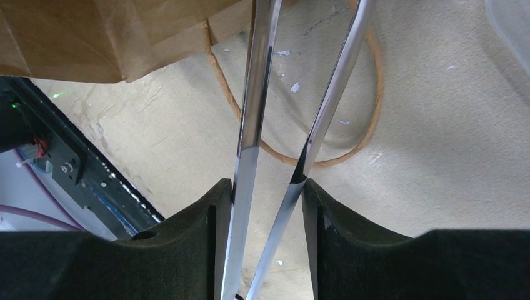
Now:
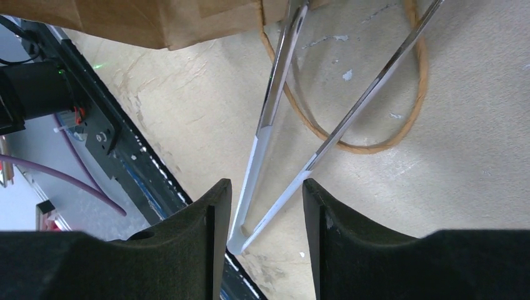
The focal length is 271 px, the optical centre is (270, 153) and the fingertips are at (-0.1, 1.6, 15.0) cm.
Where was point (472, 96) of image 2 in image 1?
[408, 98]
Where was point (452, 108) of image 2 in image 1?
[392, 111]
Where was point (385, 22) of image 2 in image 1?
[321, 35]
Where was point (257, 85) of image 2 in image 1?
[213, 103]
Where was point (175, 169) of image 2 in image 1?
[147, 192]
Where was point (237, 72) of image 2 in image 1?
[193, 92]
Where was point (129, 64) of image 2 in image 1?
[86, 92]
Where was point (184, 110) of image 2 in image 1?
[147, 133]
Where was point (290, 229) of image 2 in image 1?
[264, 239]
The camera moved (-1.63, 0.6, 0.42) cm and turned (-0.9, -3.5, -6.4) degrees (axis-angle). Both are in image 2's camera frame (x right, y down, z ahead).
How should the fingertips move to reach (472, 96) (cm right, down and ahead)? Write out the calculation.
In image 1: (408, 98)
Lens distortion: small
Corrected for the turn = (408, 98) rotated by (0.9, 3.5, 6.4) degrees = (436, 109)
Parallax in x = 436 - 472 = -36 px
Pixels from centre = 436 - 270 = 166 px
Depth = (focal length * move right - pixels from centre * move ahead) / parallax = (271 * (-1.63) - 166 * 0.42) / (-36) = (-441.73 - 69.72) / (-36) = -511.45 / (-36) = 14.2 cm
Right of the camera ≈ 10.8 cm
Down from the camera ≈ -3.0 cm
Offset = (right, down, depth) - fingertips = (10.8, -3.0, 14.2) - (-0.1, 1.6, 15.0) = (10.9, -4.6, -0.8) cm
Between the fingers? no
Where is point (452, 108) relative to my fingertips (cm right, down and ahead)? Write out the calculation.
In image 1: (392, 111)
Lens distortion: small
Corrected for the turn = (392, 111) rotated by (0.9, 3.5, 6.4) degrees = (417, 121)
Parallax in x = 417 - 452 = -35 px
Pixels from centre = 417 - 270 = 147 px
Depth = (focal length * move right - pixels from centre * move ahead) / parallax = (271 * (-1.63) - 147 * 0.42) / (-35) = (-441.73 - 61.74) / (-35) = -503.47 / (-35) = 14.4 cm
Right of the camera = (x - centre x) * depth / focal length = (452 - 270) * 14.4 / 271 = 9.7 cm
Down from the camera = (y - centre y) * depth / focal length = (108 - 153) * 14.4 / 271 = -2.4 cm
Offset = (right, down, depth) - fingertips = (9.7, -2.4, 14.4) - (-0.1, 1.6, 15.0) = (9.8, -4.0, -0.6) cm
Between the fingers? no
